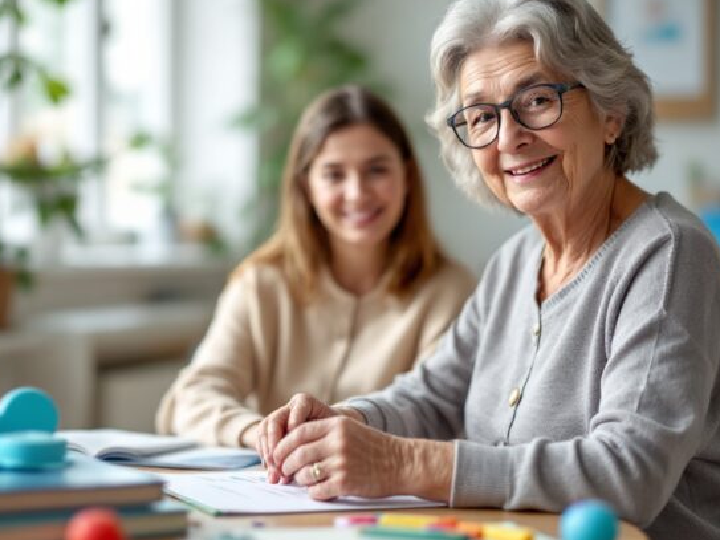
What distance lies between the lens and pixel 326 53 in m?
5.26

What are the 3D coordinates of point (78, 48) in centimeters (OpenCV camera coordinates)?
(-113, -89, 486)

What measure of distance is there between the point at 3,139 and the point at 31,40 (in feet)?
1.49

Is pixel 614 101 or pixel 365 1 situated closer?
pixel 614 101

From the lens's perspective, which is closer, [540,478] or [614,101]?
[540,478]

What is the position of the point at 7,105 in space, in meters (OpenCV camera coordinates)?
(-1.28, -0.60, 4.37)

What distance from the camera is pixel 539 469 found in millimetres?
1359

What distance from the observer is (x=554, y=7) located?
1651 mm

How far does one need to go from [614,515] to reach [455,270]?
1391 mm

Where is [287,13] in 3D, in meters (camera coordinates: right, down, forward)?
(-0.31, -1.08, 5.16)

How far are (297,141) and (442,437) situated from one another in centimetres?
98

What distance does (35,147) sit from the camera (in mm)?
3741

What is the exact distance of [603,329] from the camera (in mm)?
1567

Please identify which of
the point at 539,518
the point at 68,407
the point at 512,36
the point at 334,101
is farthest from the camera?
the point at 68,407

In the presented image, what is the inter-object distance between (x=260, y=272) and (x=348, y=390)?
1.11 ft

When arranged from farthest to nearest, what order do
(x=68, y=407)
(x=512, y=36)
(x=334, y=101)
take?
1. (x=68, y=407)
2. (x=334, y=101)
3. (x=512, y=36)

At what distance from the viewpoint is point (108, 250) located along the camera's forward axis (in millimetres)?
4930

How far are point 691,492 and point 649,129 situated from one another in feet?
1.74

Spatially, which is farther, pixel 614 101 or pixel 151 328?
pixel 151 328

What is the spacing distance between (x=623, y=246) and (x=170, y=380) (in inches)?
118

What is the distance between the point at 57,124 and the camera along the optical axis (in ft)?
15.3

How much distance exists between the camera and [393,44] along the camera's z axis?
5.61m

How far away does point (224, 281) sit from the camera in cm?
528
